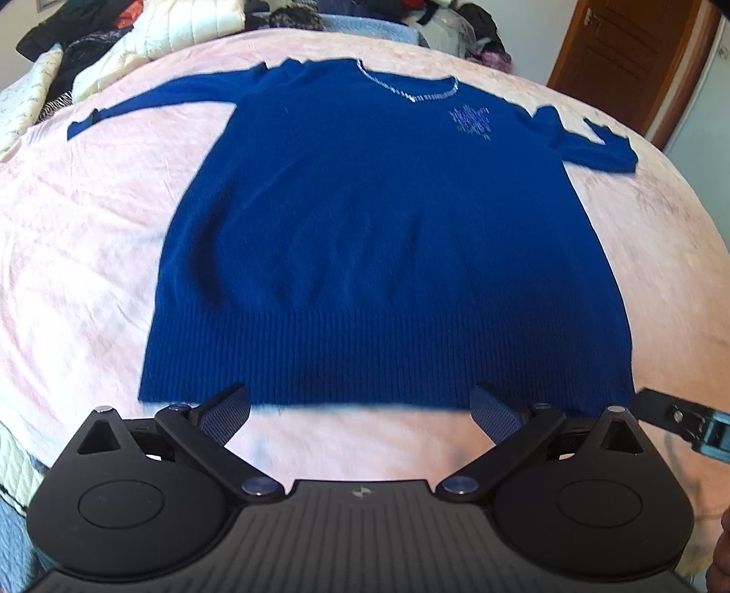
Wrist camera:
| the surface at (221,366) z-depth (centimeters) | 17.2 |
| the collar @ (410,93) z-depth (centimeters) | 43.7 |
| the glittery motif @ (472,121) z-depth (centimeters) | 40.4 |
